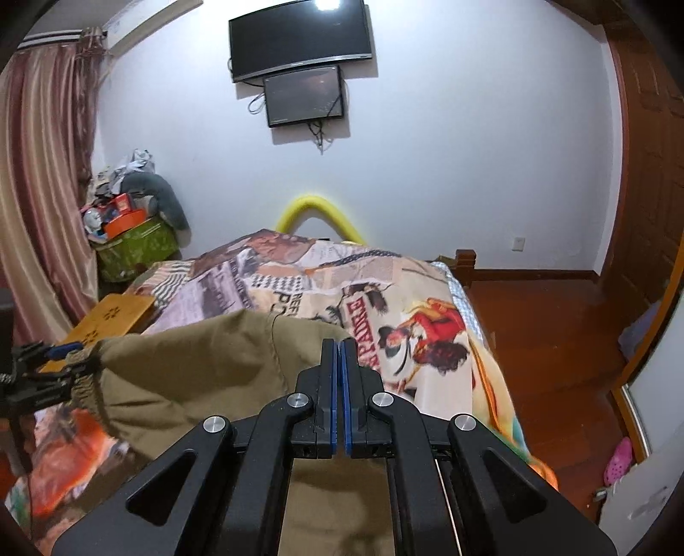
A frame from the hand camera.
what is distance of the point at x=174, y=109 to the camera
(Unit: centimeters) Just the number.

115.8

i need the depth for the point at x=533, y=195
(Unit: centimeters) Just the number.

117.1

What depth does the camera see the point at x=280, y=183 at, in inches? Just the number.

54.2

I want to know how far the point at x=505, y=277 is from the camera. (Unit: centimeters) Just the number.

146.6

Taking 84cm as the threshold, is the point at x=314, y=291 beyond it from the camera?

no

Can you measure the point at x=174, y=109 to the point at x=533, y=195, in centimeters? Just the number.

225.9

